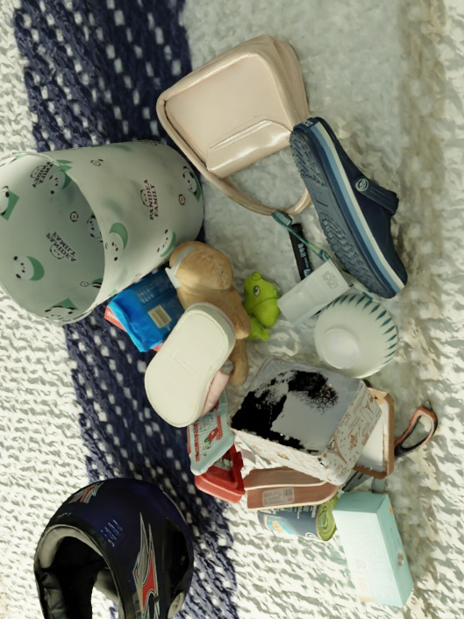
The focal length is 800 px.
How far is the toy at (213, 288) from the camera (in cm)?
116.9
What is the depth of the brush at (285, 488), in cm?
118.8
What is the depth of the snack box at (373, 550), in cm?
120.5
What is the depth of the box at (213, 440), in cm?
121.1
